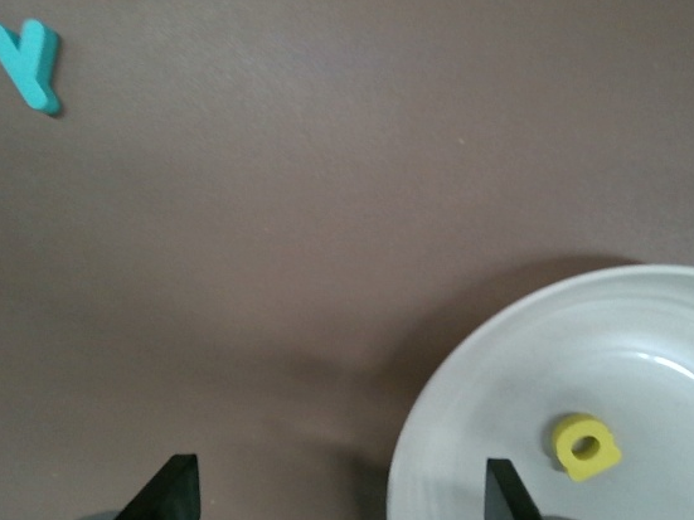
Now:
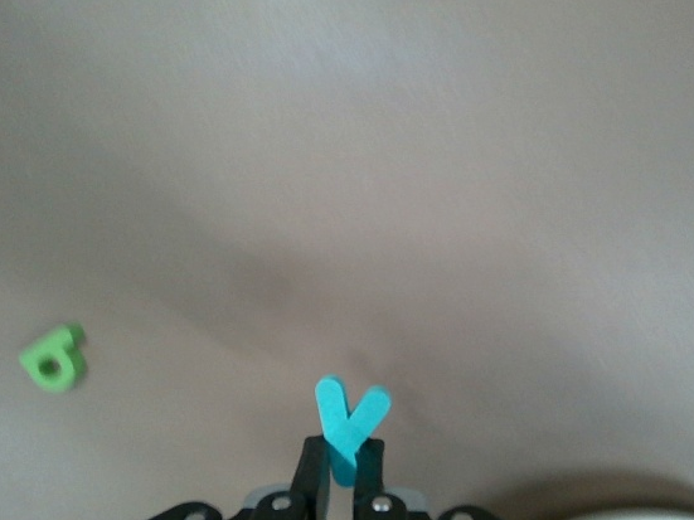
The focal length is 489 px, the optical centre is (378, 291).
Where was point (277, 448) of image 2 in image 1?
[151, 351]
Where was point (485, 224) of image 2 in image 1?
[282, 25]
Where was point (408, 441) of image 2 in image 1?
[286, 297]
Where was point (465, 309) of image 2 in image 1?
[293, 125]
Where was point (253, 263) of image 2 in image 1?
[62, 145]
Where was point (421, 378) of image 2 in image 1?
[274, 219]
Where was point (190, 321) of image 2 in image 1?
[18, 231]
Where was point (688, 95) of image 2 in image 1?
out of view
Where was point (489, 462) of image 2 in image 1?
[380, 295]
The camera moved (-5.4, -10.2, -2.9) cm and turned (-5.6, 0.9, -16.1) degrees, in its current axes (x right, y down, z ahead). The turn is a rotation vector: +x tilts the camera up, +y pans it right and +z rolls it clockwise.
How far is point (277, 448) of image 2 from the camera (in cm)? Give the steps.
In image 1: (151, 351)
Lens distortion: small
Corrected for the turn = (151, 351) rotated by (5.6, -0.9, 16.1) degrees = (141, 237)
Shift in y = 237 - 448 = -211 px
Pixels from centre = 237 - 291 = -54 px
Depth = (focal length × move down - pixels from centre × move ahead) / shift = (489 × (-10.2) - (-54) × (-2.9)) / (-211) = (-4987.8 - 156.6) / (-211) = -5144.4 / (-211) = 24.4 cm
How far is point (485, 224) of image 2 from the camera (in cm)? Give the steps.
In image 1: (282, 25)
Lens distortion: small
Corrected for the turn = (282, 25) rotated by (5.6, -0.9, 16.1) degrees = (357, -60)
Shift in y = -60 - 224 = -284 px
Pixels from centre = -60 - 291 = -351 px
Depth = (focal length × move down - pixels from centre × move ahead) / shift = (489 × (-10.2) - (-351) × (-2.9)) / (-284) = (-4987.8 - 1017.9) / (-284) = -6005.7 / (-284) = 21.1 cm
